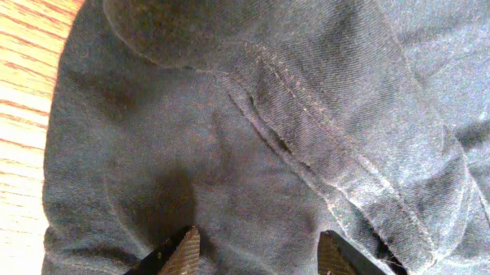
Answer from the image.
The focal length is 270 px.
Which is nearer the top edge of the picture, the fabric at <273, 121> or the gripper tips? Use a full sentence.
The fabric at <273, 121> is nearer the top of the picture than the gripper tips.

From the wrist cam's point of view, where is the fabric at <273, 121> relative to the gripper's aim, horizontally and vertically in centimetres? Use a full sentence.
Lining up the fingers on the fabric at <273, 121> means moving them 0.6 centimetres right and 3.5 centimetres up.

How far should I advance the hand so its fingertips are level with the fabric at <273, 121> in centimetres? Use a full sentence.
The fingertips would draw even with the fabric at <273, 121> after a forward move of 2.8 centimetres.

